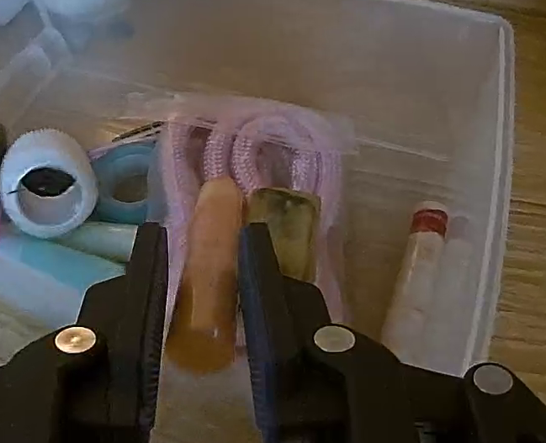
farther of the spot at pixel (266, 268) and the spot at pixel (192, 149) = The spot at pixel (192, 149)
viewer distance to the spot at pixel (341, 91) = 243 millimetres
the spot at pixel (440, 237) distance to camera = 201 millimetres
